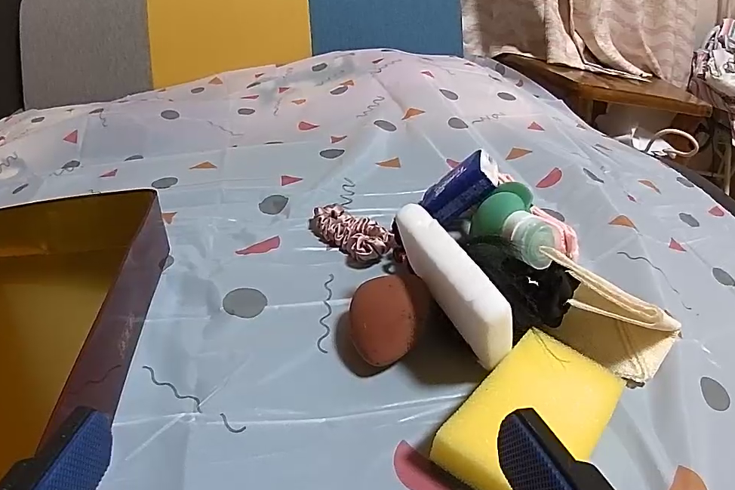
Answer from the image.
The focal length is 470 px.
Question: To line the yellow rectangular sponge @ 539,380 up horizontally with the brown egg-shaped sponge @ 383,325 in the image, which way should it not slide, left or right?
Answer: right

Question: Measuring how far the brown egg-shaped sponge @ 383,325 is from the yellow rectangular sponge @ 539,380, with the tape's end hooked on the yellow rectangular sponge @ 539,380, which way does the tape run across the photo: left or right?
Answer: left

